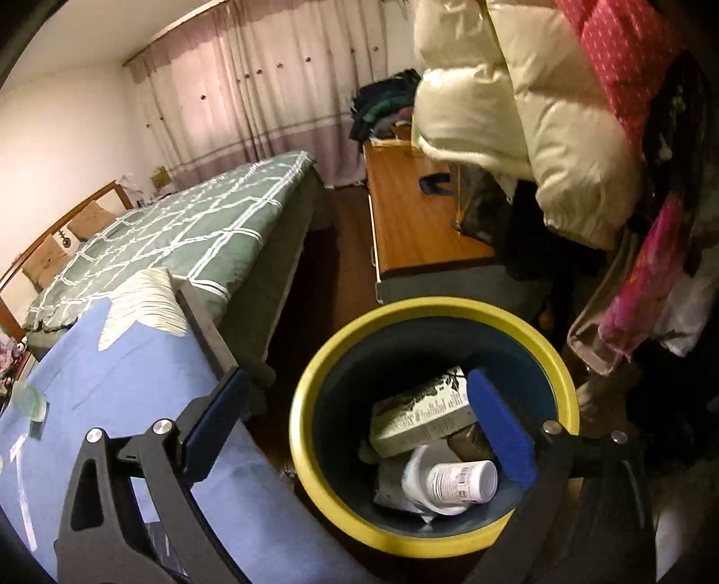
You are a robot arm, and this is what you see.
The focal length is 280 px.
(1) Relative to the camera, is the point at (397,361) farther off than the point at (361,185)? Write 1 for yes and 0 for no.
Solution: 0
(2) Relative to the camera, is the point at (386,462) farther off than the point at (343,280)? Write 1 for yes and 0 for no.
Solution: 0
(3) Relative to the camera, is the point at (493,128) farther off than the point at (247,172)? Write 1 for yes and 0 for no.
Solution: 0
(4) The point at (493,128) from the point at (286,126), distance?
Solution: I'd say 277cm.
